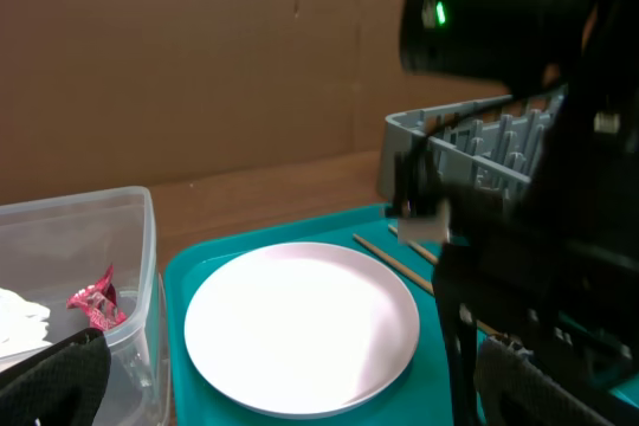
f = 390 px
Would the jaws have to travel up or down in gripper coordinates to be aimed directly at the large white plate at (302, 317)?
Down
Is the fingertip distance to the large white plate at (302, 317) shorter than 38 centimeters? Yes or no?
Yes
